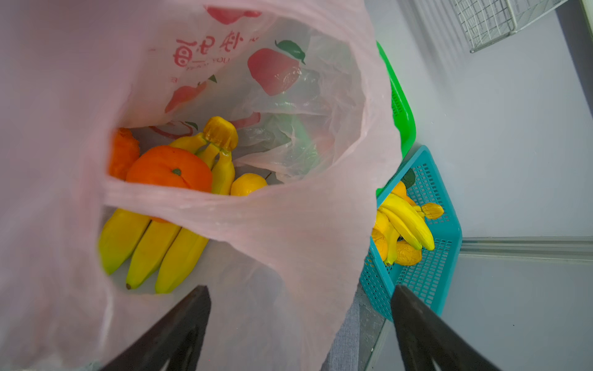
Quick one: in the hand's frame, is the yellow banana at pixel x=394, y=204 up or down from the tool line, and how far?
15.6 cm down
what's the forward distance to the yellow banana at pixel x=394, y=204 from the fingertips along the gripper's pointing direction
30.7 cm
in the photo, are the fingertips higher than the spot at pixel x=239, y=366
yes
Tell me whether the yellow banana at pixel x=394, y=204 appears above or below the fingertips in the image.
above
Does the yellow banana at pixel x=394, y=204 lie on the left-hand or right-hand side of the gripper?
right
